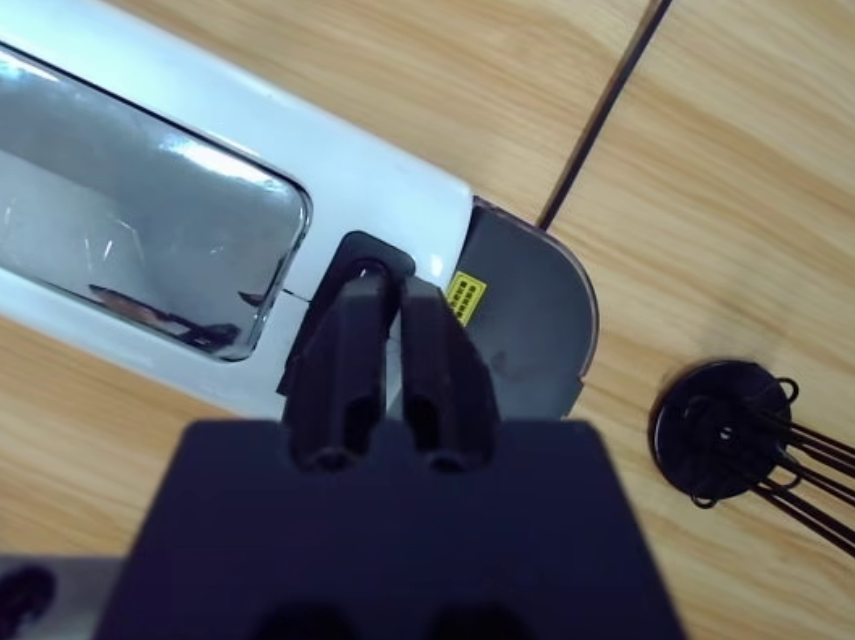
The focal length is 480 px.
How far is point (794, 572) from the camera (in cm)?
39.6
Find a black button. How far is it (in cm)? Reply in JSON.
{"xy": [354, 261], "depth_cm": 11.8}
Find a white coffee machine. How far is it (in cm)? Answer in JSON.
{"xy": [102, 178], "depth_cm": 11.8}
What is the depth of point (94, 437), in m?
0.347
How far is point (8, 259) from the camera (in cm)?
12.0
